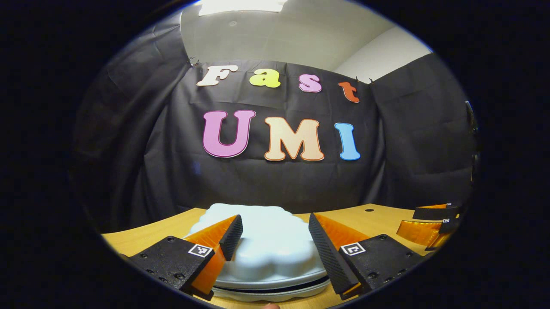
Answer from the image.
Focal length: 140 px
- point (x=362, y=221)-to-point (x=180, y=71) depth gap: 11 inches
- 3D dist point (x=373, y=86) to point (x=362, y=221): 50 inches
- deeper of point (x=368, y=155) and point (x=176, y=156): point (x=368, y=155)
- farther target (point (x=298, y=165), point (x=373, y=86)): point (x=373, y=86)
